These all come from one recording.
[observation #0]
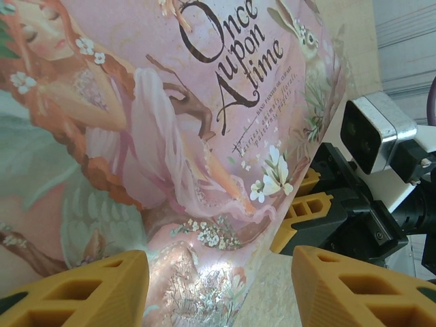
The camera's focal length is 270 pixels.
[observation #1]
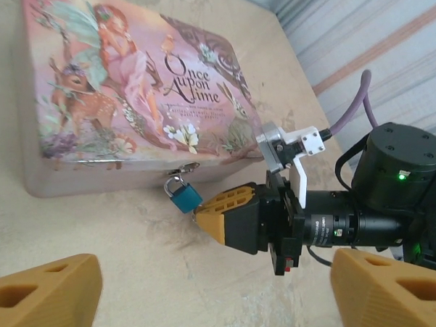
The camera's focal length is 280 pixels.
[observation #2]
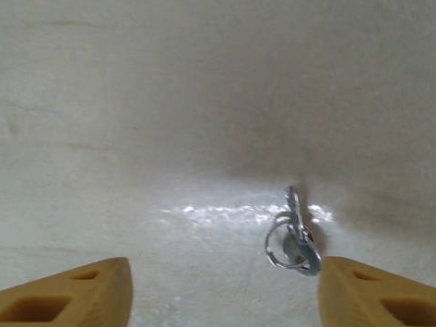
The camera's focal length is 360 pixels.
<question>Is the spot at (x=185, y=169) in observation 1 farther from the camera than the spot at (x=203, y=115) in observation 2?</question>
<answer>Yes</answer>
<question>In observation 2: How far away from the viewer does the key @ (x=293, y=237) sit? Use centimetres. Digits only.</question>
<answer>11.7</answer>
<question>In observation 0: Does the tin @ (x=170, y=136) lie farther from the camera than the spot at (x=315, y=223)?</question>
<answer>No</answer>
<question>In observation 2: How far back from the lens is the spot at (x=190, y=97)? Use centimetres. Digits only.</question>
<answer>11.4</answer>
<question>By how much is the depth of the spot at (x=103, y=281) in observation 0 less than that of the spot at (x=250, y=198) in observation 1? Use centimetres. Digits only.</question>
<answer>21.2</answer>
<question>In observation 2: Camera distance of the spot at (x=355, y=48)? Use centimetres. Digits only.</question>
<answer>9.2</answer>
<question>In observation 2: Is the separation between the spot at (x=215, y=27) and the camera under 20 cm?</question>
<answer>Yes</answer>
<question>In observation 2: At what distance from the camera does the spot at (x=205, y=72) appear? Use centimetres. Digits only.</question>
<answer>10.9</answer>
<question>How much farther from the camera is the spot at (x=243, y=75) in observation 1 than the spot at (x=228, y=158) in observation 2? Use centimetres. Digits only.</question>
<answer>42.8</answer>
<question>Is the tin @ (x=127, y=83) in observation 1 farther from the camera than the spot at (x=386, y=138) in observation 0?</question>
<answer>Yes</answer>
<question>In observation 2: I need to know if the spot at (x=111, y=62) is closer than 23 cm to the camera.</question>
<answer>Yes</answer>
